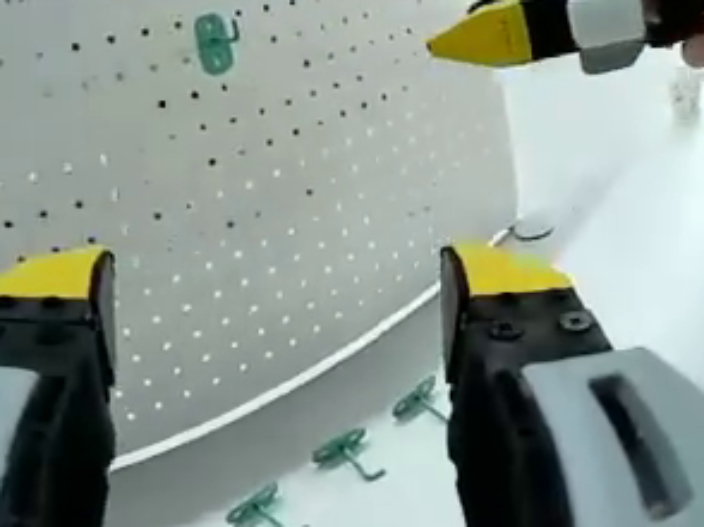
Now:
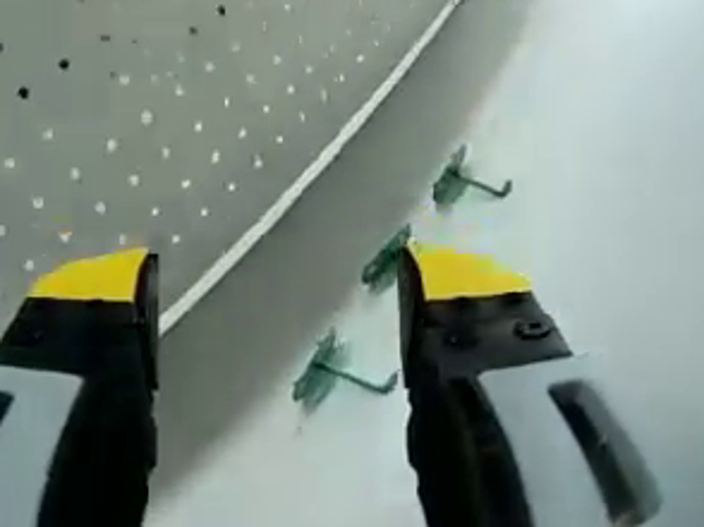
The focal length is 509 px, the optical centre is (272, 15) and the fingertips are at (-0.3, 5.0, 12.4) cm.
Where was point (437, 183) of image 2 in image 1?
[399, 403]
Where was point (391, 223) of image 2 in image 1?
[351, 424]
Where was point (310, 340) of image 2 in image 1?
[254, 488]
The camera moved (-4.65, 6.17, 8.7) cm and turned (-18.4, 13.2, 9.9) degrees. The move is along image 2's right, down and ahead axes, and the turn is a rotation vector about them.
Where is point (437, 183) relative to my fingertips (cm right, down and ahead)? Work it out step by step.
In image 1: (399, 403)
Lens distortion: too large to triangulate
Estimated depth ≈ 29.3 cm
Right of the camera ≈ 10.2 cm
Down from the camera ≈ 10.4 cm
Offset = (right, down, depth) - fingertips = (10.2, 10.4, 29.3) - (-0.3, 5.0, 12.4) = (10.5, 5.4, 16.9) cm
If I closed now, would that point be between the fingertips? no
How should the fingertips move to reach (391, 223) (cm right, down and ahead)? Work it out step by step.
In image 1: (351, 424)
Lens distortion: too large to triangulate
Estimated depth ≈ 29.8 cm
Right of the camera ≈ 7.6 cm
Down from the camera ≈ 13.2 cm
Offset = (right, down, depth) - fingertips = (7.6, 13.2, 29.8) - (-0.3, 5.0, 12.4) = (7.9, 8.2, 17.4) cm
If I closed now, would that point be between the fingertips? no
